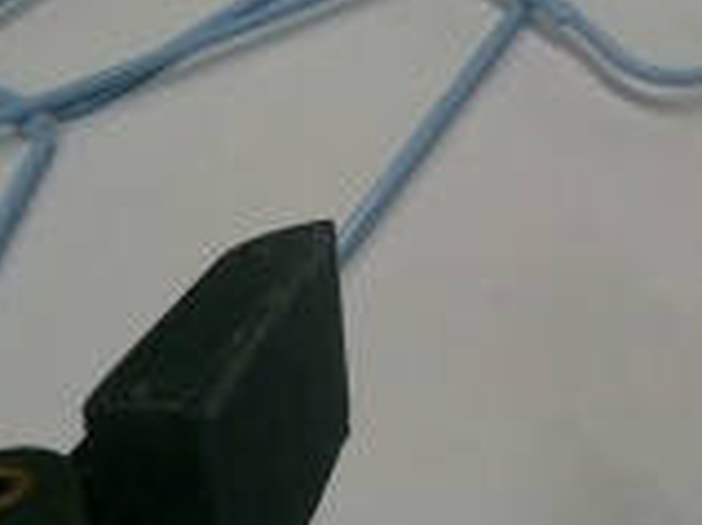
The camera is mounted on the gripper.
the surface at 562,496 camera depth: 18 centimetres
the surface at 487,183 or the surface at 306,368 nearer camera: the surface at 306,368
depth order the surface at 139,143 vs the surface at 289,469 - farther: the surface at 139,143
estimated depth of the surface at 487,33: 25 centimetres
